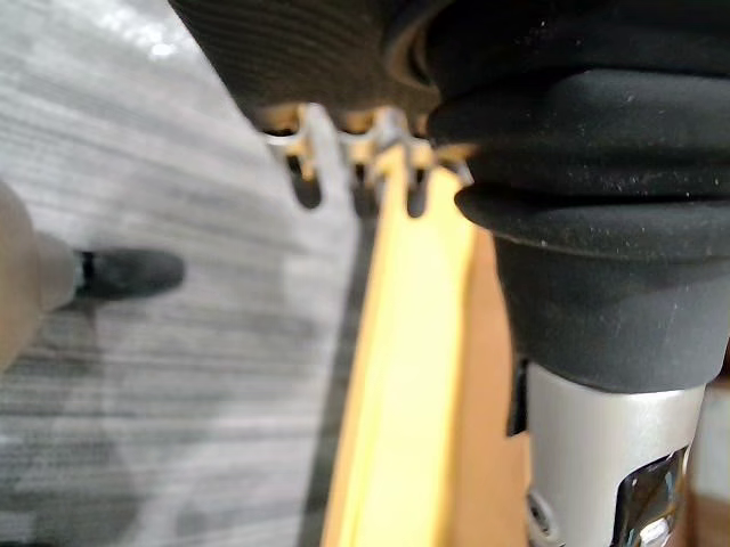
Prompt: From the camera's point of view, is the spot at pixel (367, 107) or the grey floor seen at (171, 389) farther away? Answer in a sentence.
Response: Ranking the grey floor seen at (171, 389) and the spot at pixel (367, 107) by depth, the farther comes out as the grey floor seen at (171, 389).

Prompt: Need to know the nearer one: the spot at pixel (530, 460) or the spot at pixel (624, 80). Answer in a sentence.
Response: Comparing how far the spot at pixel (530, 460) and the spot at pixel (624, 80) are from the camera, the nearer is the spot at pixel (624, 80).

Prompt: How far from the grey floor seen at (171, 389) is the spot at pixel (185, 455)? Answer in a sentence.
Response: Measured point to point, the spot at pixel (185, 455) and the grey floor seen at (171, 389) are 93 millimeters apart.

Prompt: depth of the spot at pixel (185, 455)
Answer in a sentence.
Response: The spot at pixel (185, 455) appears at a camera distance of 473 millimeters.

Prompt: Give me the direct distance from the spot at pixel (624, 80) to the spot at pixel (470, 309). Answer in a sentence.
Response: In the real scene, the spot at pixel (624, 80) and the spot at pixel (470, 309) are separated by 467 millimeters, point to point.

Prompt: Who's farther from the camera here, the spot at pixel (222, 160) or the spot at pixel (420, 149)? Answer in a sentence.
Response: Ranking the spot at pixel (222, 160) and the spot at pixel (420, 149) by depth, the farther comes out as the spot at pixel (222, 160).

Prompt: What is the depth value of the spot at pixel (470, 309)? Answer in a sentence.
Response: The range from the camera to the spot at pixel (470, 309) is 497 millimeters.

